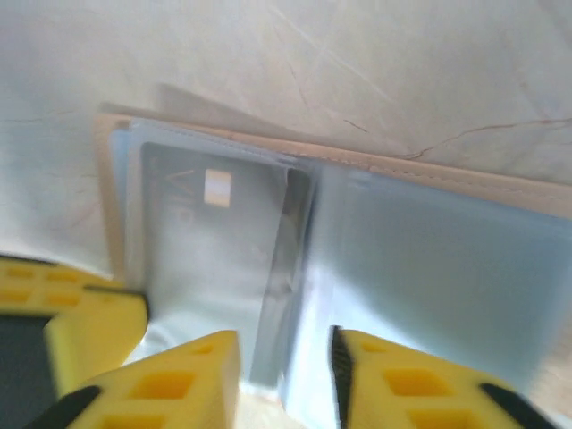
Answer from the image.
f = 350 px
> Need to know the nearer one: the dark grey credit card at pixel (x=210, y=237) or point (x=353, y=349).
point (x=353, y=349)
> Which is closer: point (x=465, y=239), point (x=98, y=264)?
point (x=465, y=239)
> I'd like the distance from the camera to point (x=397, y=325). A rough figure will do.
about 10 centimetres
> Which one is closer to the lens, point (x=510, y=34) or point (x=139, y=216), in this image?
point (x=510, y=34)
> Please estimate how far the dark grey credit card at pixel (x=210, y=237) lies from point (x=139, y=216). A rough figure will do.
about 3 centimetres
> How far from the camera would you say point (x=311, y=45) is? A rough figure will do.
about 9 centimetres
